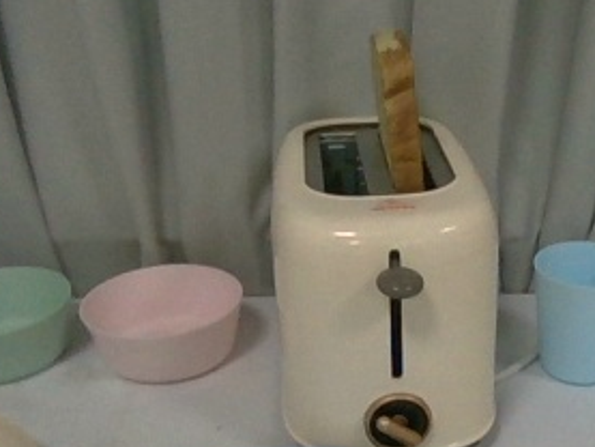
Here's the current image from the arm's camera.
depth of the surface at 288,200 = 0.500 m
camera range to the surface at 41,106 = 0.683 m
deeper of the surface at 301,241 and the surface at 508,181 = the surface at 508,181
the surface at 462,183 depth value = 0.502 m
